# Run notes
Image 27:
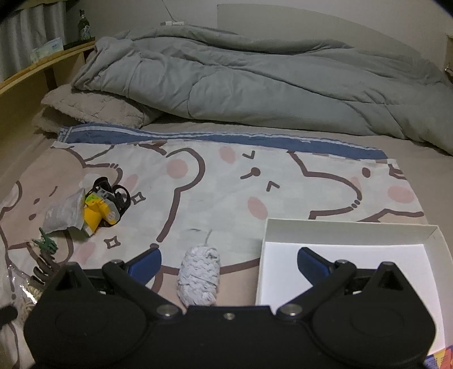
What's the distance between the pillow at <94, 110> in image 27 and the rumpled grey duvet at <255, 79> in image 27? 19.2 in
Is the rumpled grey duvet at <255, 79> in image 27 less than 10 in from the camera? nope
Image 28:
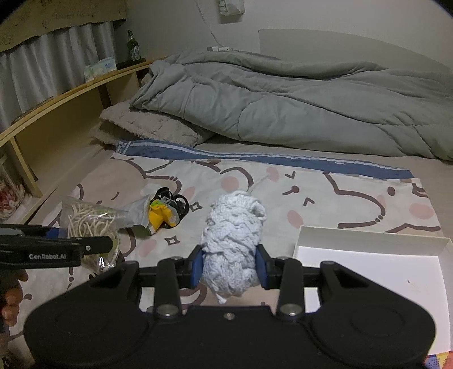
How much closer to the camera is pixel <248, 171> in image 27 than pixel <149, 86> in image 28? 8.8 in
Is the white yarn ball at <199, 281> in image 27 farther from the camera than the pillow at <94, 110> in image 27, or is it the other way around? the pillow
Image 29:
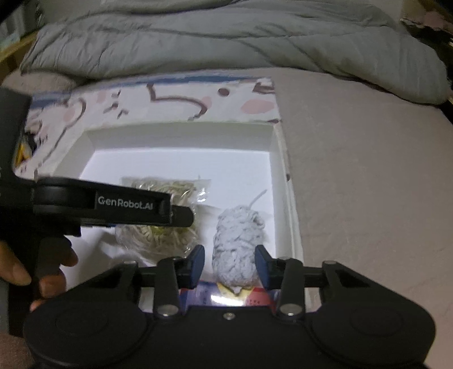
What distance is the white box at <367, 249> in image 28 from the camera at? 11.9 in
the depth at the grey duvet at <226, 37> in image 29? 19.8 in
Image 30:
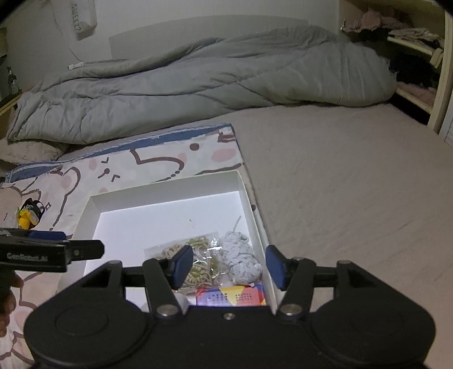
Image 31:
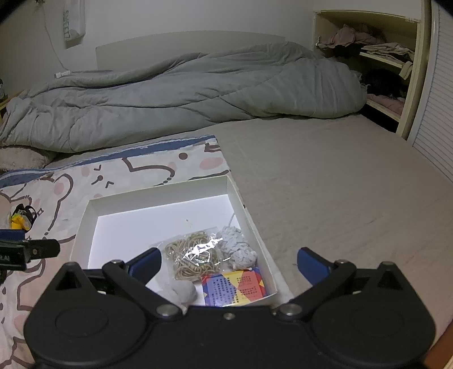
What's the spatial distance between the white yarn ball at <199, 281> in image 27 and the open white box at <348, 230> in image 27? 8.2 in
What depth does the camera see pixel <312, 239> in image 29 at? 9.6 in
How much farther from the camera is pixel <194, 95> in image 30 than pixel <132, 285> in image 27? 23.7 in
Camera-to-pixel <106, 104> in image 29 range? 15.6 in
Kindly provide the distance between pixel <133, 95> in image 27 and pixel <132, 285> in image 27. 24.4 in
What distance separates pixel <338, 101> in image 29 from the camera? 17.8 in
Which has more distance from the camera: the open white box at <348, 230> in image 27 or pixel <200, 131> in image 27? pixel <200, 131> in image 27
